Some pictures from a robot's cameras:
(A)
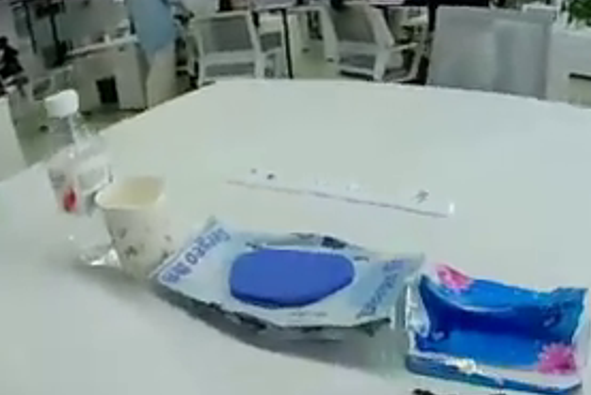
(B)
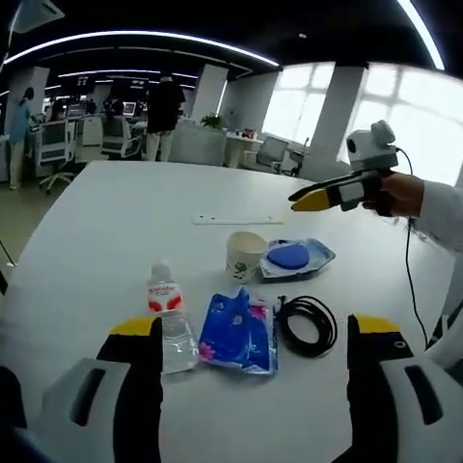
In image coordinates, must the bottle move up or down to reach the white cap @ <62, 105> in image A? up
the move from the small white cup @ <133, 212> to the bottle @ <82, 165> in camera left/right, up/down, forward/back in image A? 57 millimetres to the left, then 45 millimetres up, then 23 millimetres forward
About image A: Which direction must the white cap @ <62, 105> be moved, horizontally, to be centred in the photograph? right
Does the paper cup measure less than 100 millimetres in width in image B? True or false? true
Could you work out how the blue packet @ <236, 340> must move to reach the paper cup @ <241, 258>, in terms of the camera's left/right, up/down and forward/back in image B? 3 millimetres to the right, then 105 millimetres up, then 86 millimetres forward
